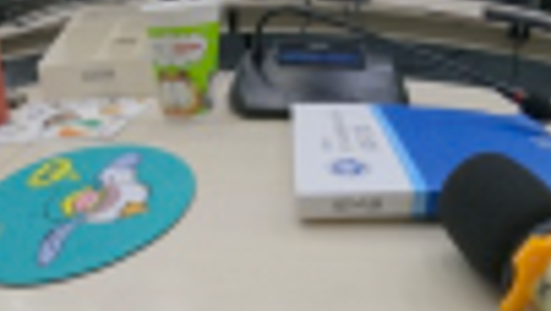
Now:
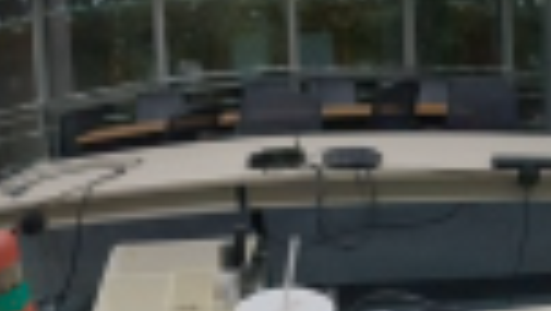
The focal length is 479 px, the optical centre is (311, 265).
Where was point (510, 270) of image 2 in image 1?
hidden
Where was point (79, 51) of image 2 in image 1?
out of view
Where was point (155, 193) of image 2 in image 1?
hidden
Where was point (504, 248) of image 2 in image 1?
hidden
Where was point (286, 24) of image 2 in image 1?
out of view
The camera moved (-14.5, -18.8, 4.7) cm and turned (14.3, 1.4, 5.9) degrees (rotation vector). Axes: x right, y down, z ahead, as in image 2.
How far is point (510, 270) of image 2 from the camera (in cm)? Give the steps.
In image 1: hidden, so can't triangulate
Depth by eye ≈ 235.6 cm
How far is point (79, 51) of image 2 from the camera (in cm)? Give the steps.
In image 1: out of view, so can't triangulate
Depth by eye ≈ 423.0 cm
